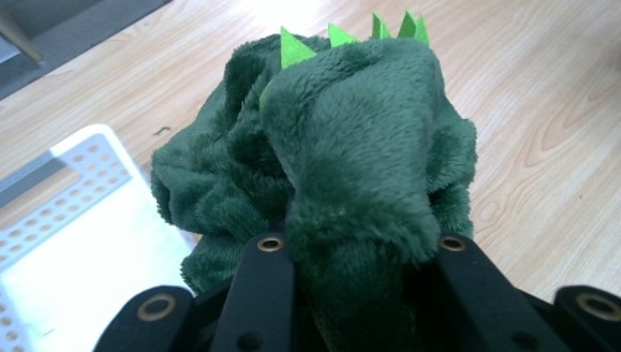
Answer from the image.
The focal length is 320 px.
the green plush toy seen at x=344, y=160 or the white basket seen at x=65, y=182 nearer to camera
the green plush toy

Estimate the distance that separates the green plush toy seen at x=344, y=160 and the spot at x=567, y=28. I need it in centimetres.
46.8 centimetres

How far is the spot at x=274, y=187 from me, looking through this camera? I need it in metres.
0.102 metres

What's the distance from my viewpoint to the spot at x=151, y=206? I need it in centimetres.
30.9 centimetres

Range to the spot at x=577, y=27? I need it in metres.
0.379 metres

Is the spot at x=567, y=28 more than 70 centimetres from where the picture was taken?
no

